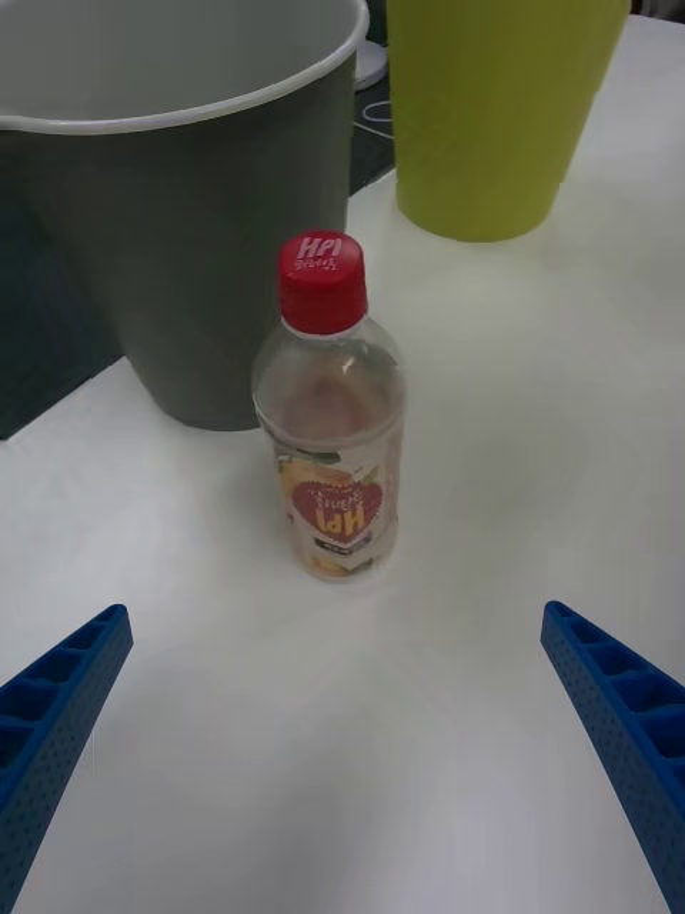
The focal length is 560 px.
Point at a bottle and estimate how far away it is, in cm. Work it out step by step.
Location: (331, 397)
Edges: (261, 423), (404, 384)
Span in pixels = √((404 - 261)² + (423 - 384)²) = 148 px
True span ≈ 6.2 cm
Distance from the camera = focal length · true span / span in pixels = 560 · 6.2 / 148 = 23.5 cm
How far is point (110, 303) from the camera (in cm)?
31.6
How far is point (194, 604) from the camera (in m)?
0.340
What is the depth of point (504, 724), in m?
0.294
